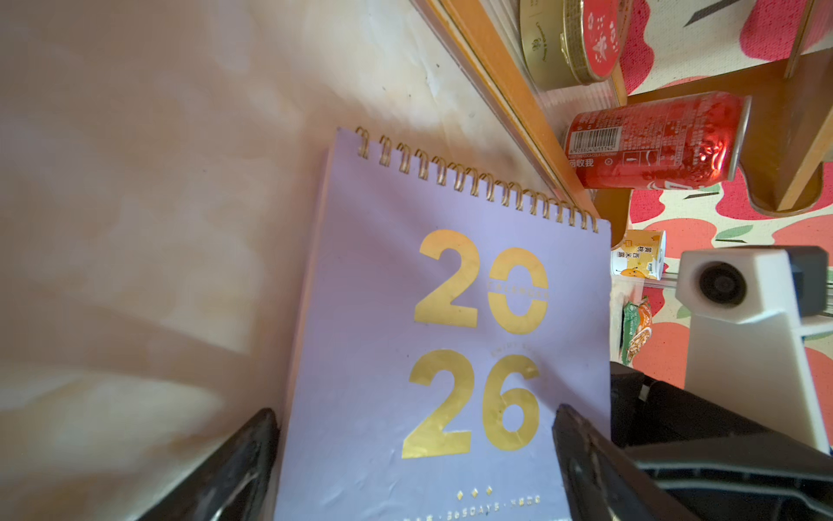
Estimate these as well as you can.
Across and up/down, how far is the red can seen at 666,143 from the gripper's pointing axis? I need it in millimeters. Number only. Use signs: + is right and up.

[187, 60]

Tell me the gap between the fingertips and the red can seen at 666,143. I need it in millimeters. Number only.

254

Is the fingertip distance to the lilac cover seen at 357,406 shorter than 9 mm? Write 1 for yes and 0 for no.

0

